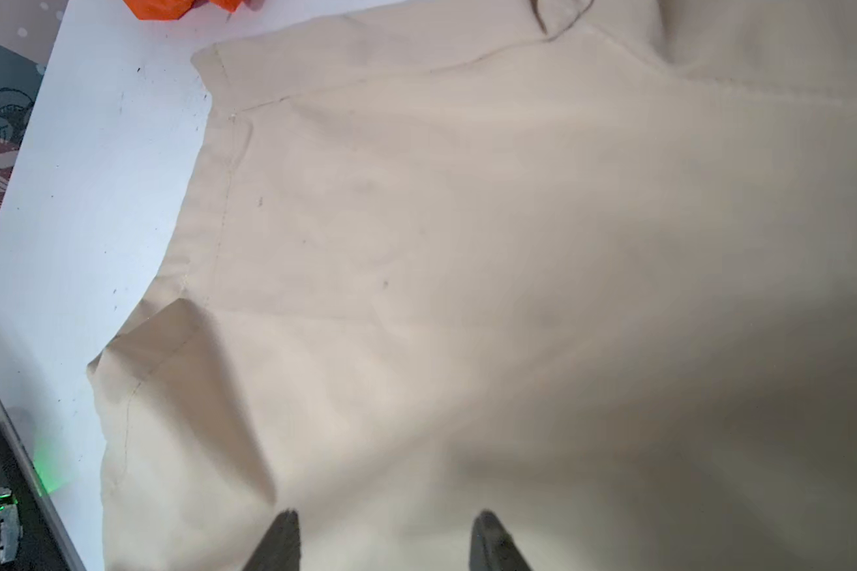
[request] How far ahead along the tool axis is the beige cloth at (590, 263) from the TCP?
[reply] 0.068 m ahead.
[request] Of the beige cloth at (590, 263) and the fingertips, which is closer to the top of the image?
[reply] The beige cloth at (590, 263) is nearer the top of the image than the fingertips.
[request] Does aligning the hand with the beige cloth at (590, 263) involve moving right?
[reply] yes
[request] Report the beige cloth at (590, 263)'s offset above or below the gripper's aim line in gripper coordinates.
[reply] Move the gripper 0.029 m up.
